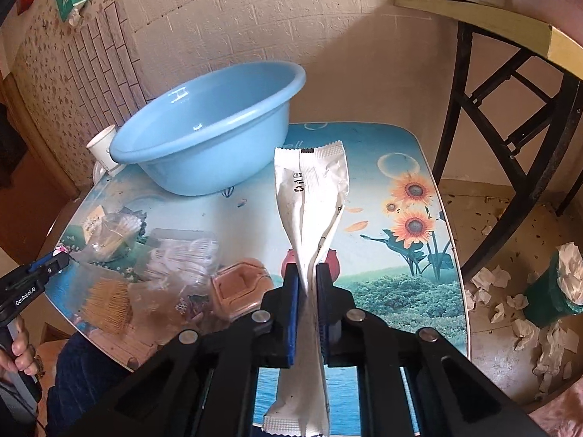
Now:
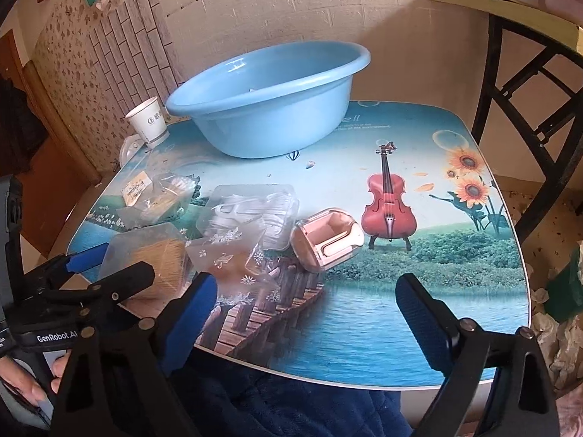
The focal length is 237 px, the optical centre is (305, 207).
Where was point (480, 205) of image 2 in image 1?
[420, 244]
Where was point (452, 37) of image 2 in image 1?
[419, 43]
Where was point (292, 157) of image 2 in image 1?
[227, 194]
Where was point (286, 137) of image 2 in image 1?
[218, 176]
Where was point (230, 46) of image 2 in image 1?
[194, 62]
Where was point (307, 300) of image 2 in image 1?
hidden
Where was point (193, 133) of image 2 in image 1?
hidden
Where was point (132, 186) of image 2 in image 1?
[91, 221]
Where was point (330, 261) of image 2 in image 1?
[235, 316]
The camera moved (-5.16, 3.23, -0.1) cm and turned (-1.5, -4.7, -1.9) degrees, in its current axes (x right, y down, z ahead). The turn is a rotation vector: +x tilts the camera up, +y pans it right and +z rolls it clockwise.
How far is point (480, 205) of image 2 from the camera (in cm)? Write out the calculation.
Same point in image 1: (420, 244)
Lens distortion: too large to triangulate
Depth ≈ 17.9 cm
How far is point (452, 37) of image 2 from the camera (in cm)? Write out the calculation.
Same point in image 1: (419, 43)
Lens distortion: too large to triangulate
Depth ≈ 46.2 cm
